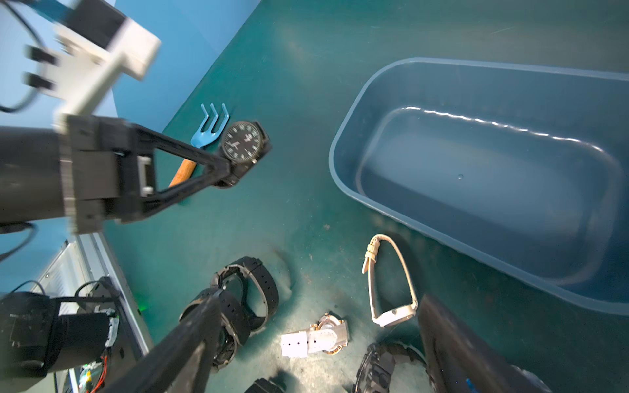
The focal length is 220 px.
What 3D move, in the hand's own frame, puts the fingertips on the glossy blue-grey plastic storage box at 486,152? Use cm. 18.5 cm right; 1.5 cm up; 16.9 cm forward
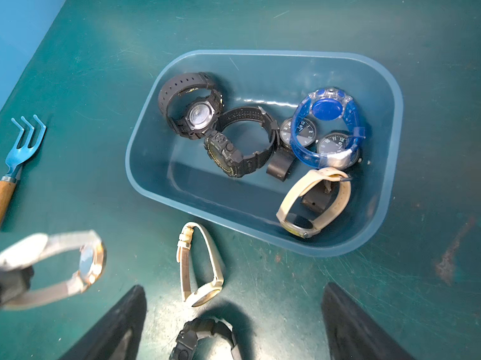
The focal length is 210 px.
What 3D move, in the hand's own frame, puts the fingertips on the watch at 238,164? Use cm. 0.9 cm right; 0.7 cm up; 13.7 cm forward
